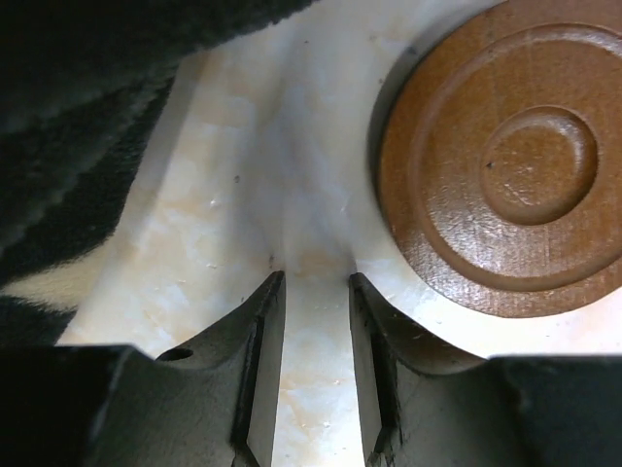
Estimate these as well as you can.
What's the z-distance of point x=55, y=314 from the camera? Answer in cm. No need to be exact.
10 cm
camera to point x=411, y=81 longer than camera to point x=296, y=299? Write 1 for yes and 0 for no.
0
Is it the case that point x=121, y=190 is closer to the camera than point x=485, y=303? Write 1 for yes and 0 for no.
1
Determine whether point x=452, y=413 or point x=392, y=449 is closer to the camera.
Point x=452, y=413
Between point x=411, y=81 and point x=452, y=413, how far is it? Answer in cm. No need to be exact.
11 cm
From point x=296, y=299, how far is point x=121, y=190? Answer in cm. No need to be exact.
8 cm
